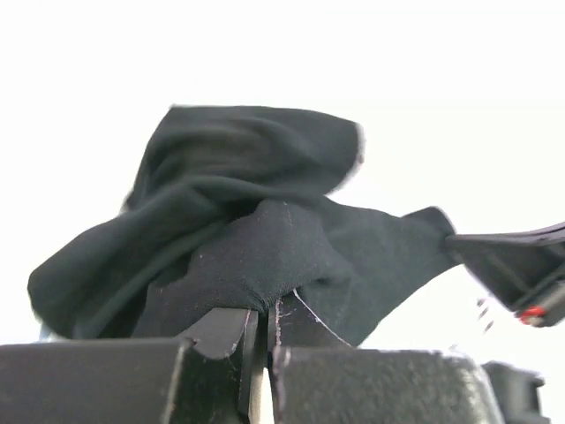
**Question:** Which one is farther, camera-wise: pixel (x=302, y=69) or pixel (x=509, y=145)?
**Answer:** pixel (x=509, y=145)

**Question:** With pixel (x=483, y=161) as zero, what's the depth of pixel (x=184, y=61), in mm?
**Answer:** -288 mm

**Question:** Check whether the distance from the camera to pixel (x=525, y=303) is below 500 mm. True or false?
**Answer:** true

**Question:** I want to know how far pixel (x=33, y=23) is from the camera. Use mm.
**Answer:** 314 mm

